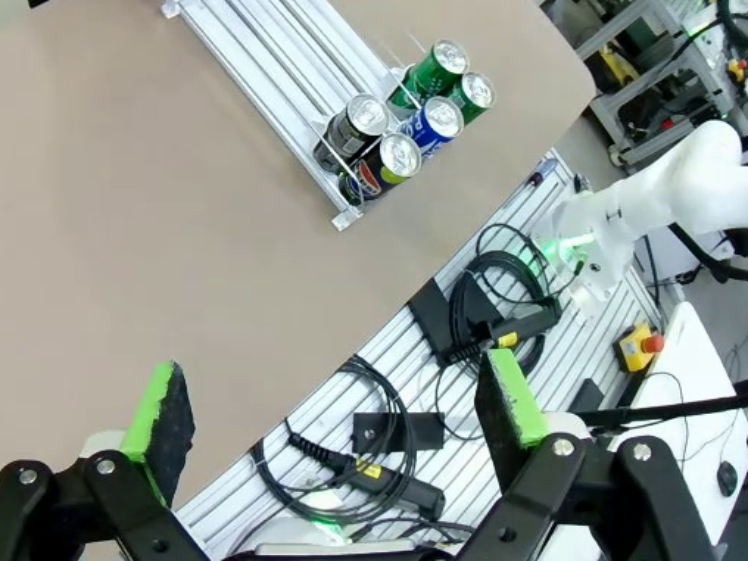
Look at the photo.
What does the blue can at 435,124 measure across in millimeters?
64mm, roughly.
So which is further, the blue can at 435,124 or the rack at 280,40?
The farther one is the rack.
